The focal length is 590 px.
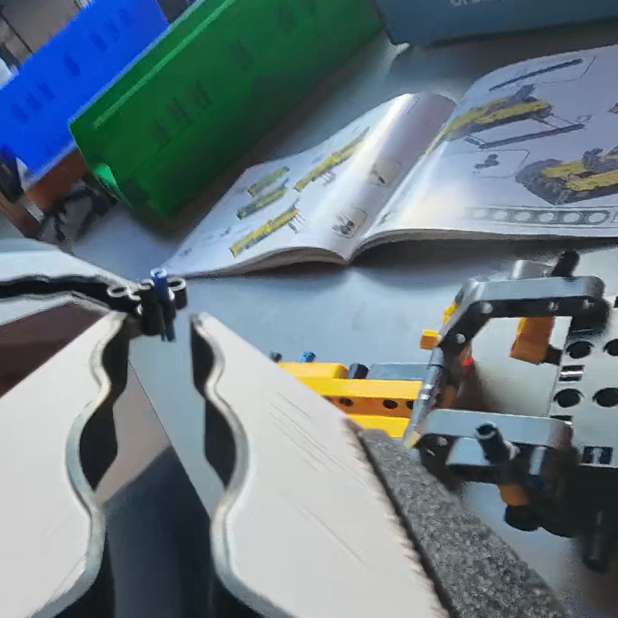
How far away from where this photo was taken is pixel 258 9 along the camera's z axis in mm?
513

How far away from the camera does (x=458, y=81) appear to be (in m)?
0.407

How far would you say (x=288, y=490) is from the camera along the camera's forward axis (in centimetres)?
8.4

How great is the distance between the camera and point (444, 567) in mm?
77

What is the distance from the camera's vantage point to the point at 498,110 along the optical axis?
0.320m

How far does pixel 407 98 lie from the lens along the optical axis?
0.381 m

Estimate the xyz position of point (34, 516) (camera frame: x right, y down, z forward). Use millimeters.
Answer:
(-37, 28, 70)

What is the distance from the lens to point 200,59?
50.0cm

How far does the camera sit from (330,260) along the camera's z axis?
0.319 metres

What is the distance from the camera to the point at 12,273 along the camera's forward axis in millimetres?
210
